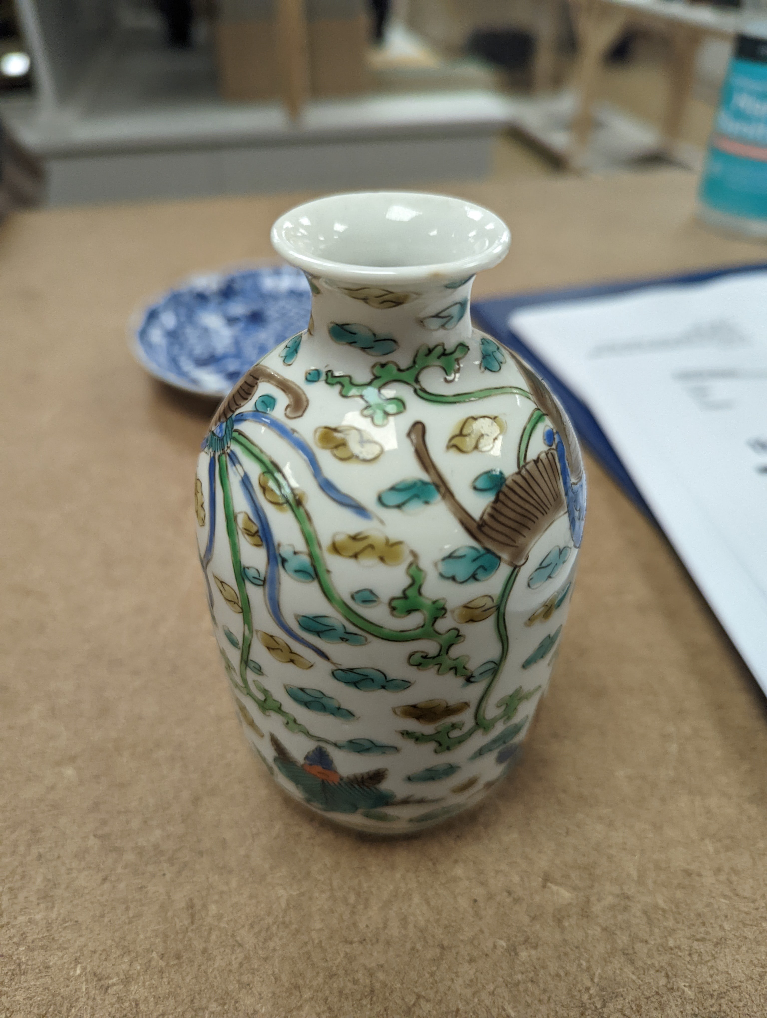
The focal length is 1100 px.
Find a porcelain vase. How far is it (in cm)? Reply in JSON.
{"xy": [389, 523], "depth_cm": 22.8}
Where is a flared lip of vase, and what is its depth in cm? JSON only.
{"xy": [391, 238], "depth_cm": 25.5}
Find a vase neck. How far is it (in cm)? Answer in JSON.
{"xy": [389, 315], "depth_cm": 23.6}
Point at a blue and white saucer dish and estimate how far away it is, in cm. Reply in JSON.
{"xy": [220, 327], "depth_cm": 49.6}
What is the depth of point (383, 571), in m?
0.228
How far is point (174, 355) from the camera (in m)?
0.473
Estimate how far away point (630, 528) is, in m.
0.398
